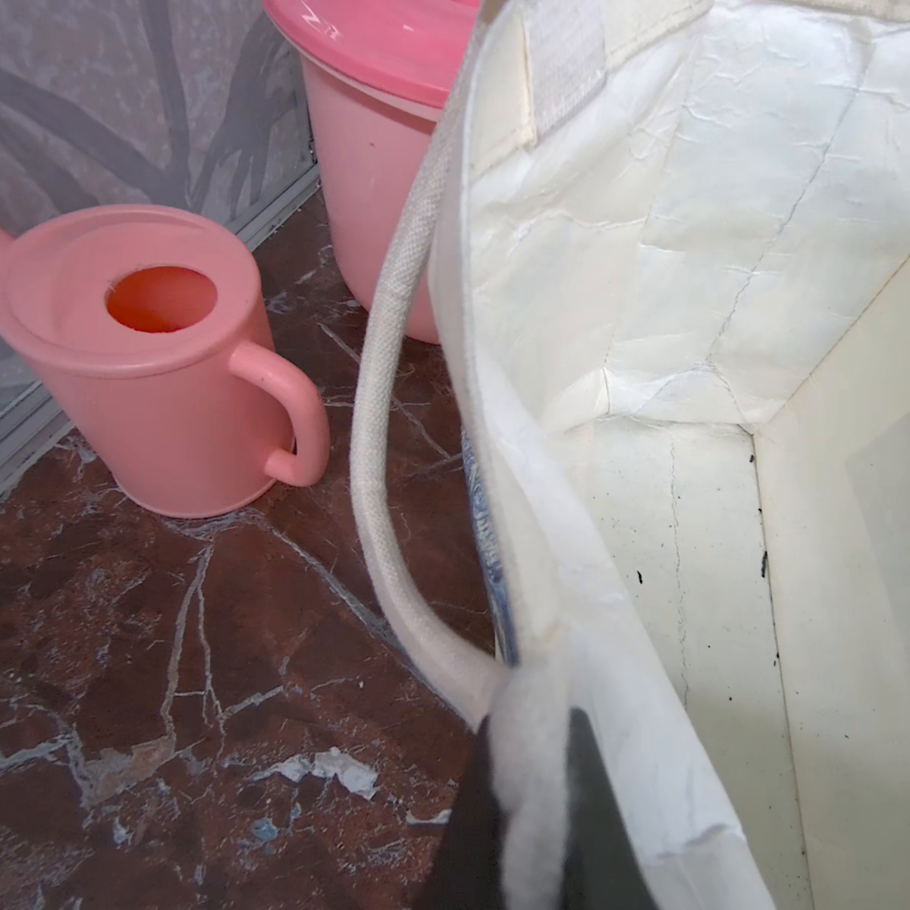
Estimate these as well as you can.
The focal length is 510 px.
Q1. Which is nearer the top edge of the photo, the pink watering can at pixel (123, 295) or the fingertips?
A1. the pink watering can at pixel (123, 295)

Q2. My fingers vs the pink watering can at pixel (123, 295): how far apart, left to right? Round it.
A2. 17 centimeters to the left

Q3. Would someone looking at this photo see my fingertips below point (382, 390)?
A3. yes

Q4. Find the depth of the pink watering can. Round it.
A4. 22 centimeters

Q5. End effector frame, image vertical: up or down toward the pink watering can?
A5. up

